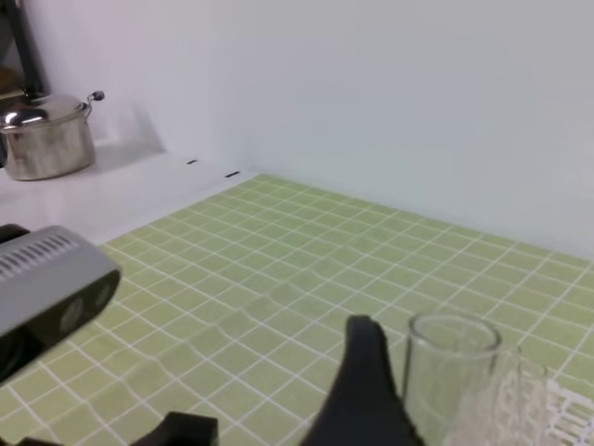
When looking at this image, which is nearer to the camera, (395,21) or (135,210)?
(395,21)

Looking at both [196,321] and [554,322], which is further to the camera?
[196,321]

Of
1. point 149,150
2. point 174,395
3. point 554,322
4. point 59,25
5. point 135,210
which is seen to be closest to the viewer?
point 174,395

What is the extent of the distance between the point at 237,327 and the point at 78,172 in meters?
0.759

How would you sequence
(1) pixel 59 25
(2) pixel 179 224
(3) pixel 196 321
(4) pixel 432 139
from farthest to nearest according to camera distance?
(1) pixel 59 25, (2) pixel 179 224, (4) pixel 432 139, (3) pixel 196 321

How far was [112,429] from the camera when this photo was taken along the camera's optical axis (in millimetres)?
508

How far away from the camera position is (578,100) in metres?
0.645

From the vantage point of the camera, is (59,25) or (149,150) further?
(59,25)

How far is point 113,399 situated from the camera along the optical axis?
545 mm

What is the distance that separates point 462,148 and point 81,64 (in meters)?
1.069

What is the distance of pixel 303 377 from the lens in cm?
55.0

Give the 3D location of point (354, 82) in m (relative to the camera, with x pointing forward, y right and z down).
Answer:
(0.856, 0.101, -0.237)

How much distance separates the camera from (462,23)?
70.3 centimetres

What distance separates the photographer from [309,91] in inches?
36.53

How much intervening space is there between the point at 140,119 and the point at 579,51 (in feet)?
3.240

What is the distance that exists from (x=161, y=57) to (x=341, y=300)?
29.95 inches

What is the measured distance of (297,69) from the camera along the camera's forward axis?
928 millimetres

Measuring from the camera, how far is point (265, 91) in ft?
3.287

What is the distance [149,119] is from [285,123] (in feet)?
1.497

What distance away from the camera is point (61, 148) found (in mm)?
1213

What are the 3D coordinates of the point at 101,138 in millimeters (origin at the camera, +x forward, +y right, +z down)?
(1461, -478, -257)

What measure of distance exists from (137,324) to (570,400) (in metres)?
0.449

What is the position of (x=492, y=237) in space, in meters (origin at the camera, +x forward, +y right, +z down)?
(0.775, 0.280, -0.002)
